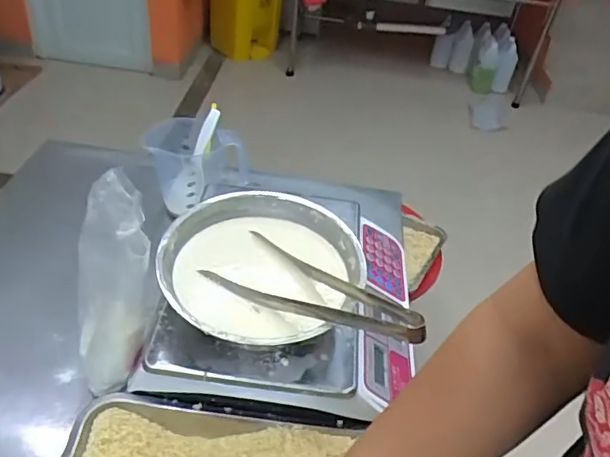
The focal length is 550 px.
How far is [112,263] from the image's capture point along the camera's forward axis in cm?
63.6

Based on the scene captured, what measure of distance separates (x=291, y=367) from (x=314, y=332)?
65 mm

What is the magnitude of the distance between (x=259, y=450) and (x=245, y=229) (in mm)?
254

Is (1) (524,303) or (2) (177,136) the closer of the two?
(1) (524,303)

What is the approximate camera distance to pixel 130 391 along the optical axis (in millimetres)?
608

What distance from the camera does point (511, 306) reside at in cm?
42.5

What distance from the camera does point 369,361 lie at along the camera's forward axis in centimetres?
63.3

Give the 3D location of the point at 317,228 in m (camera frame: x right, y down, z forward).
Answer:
(0.016, 0.000, 0.686)

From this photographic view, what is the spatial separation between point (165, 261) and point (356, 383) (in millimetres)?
252

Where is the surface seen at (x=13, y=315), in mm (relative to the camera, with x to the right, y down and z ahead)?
(-404, 120, 756)

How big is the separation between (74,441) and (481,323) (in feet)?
1.403

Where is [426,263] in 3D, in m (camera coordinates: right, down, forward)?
(0.327, 0.093, 1.471)

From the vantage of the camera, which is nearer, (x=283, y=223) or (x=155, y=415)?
(x=155, y=415)

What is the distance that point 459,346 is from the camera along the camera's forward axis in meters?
0.445

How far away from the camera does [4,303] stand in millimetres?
763

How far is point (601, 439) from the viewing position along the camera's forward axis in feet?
0.834

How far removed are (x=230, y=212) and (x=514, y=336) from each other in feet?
1.239

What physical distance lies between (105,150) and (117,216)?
0.464 metres

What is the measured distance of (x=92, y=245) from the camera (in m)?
0.626

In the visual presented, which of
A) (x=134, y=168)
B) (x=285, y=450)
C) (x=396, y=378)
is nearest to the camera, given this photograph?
(x=285, y=450)

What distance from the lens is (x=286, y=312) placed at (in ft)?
1.906

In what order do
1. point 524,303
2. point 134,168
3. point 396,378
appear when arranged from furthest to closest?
point 134,168
point 396,378
point 524,303
